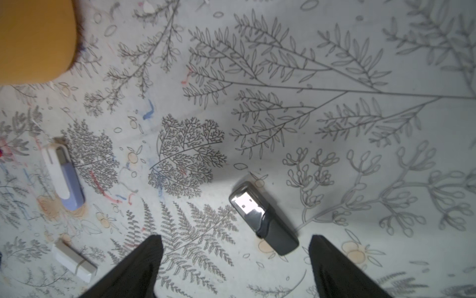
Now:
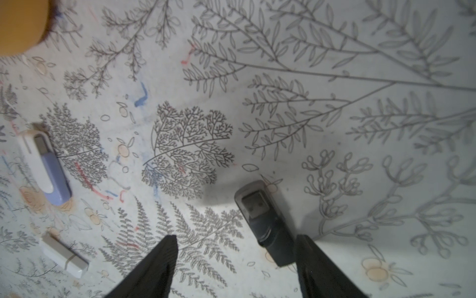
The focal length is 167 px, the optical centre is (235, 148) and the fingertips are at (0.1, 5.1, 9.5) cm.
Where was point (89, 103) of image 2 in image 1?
[105, 119]
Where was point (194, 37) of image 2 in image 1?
[191, 63]
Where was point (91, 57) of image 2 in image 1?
[108, 81]
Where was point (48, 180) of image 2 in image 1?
[65, 187]
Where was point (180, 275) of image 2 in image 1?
[183, 272]
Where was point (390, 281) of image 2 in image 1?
[367, 263]
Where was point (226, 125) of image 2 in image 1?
[219, 131]
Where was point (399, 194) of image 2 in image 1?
[363, 182]
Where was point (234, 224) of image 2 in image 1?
[229, 218]
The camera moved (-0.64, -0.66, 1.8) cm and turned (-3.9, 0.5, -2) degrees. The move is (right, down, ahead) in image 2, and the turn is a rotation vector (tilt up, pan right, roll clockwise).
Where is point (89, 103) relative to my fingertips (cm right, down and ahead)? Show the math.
Same point in image 1: (105, 119)
Lens distortion: small
Corrected for the turn = (105, 119) rotated by (3.9, -0.5, 2) degrees = (102, 102)
Shift in x = 102 - 89 = 13 px
Pixels from centre = 102 - 235 = -133 px
Depth = (focal length * move right - pixels from centre * move ahead) / shift = (167 * (-0.64) - (-133) * 1.8) / 13 = (-106.88 - (-239.4)) / 13 = 132.52 / 13 = 10.2 cm
Right of the camera ~ -9.0 cm
Down from the camera ~ -2.6 cm
Offset = (right, down, depth) - fingertips = (-9.0, -2.6, 10.2) - (0.1, 5.1, 9.5) = (-9.1, -7.7, 0.7) cm
Is that point where the fingertips would close? no
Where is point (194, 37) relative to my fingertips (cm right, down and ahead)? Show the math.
Same point in image 1: (191, 63)
Lens distortion: small
Corrected for the turn = (191, 63) rotated by (3.9, -0.5, 2) degrees = (191, 46)
Shift in y = 46 - 37 = 9 px, too small to triangulate
Estimated depth ~ 8.2 cm
Right of the camera ~ -2.0 cm
Down from the camera ~ -5.1 cm
Offset = (right, down, depth) - fingertips = (-2.0, -5.1, 8.2) - (0.1, 5.1, 9.5) = (-2.1, -10.2, -1.3) cm
Is that point where the fingertips would close? no
